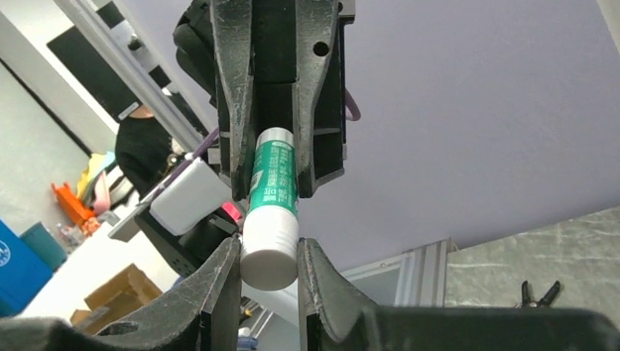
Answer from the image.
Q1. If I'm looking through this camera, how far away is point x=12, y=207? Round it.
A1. 273 cm

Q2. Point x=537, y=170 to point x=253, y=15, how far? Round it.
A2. 59 cm

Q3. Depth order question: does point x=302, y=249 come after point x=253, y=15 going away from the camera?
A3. no

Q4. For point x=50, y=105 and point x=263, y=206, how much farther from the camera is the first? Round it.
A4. 311 cm

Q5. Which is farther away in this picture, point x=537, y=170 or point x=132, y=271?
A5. point x=132, y=271

